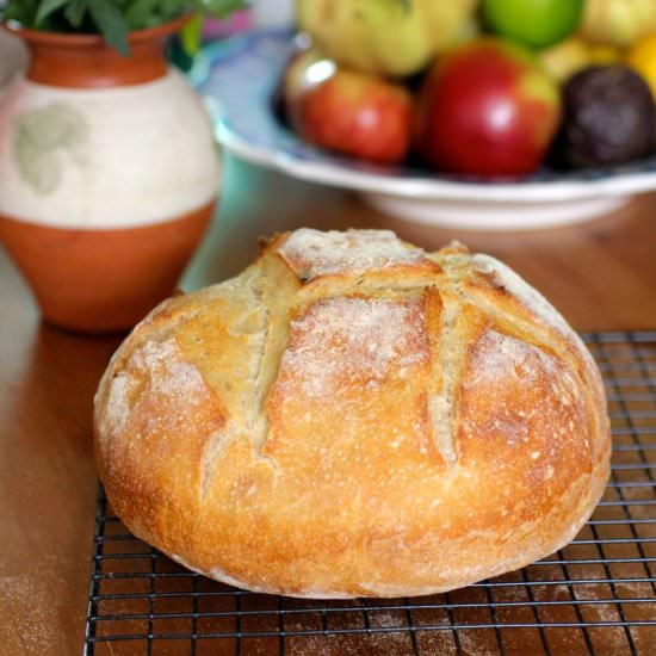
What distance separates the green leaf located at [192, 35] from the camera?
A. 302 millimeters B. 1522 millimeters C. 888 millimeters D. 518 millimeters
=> C.
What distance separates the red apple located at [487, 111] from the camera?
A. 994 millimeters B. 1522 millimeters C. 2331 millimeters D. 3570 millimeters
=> A.
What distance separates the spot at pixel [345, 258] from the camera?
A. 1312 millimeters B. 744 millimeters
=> B.
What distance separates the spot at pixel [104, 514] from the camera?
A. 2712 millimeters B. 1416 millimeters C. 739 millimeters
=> C.
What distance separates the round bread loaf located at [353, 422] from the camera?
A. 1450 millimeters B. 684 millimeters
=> B.
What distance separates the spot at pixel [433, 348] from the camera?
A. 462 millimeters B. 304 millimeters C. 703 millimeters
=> C.
